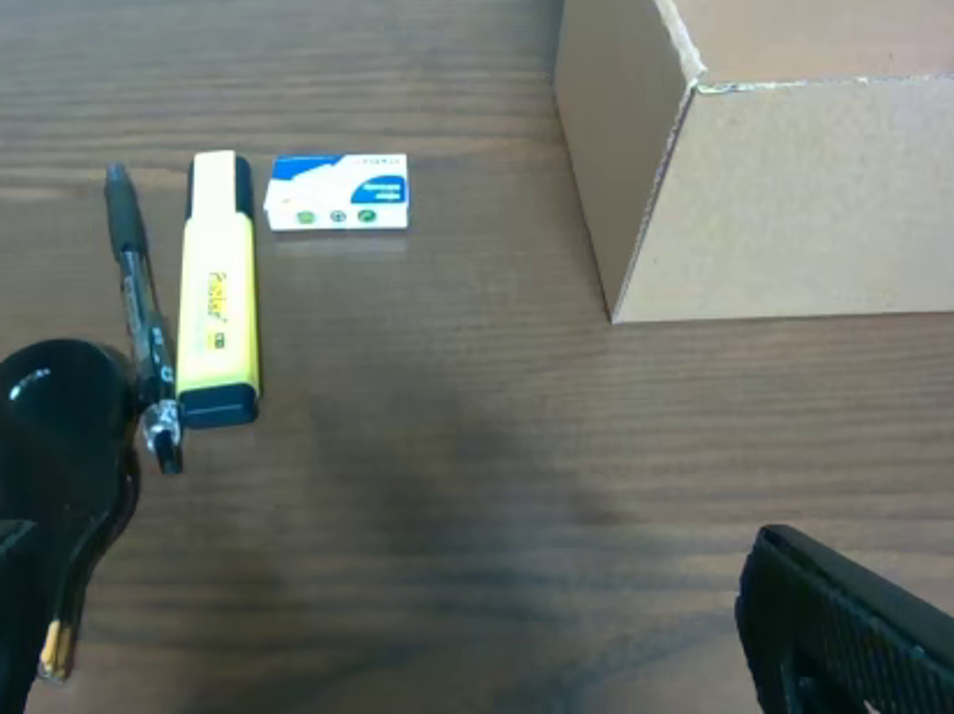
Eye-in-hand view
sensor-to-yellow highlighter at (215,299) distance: 24.9 cm
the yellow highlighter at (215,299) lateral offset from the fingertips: 5.7 cm left
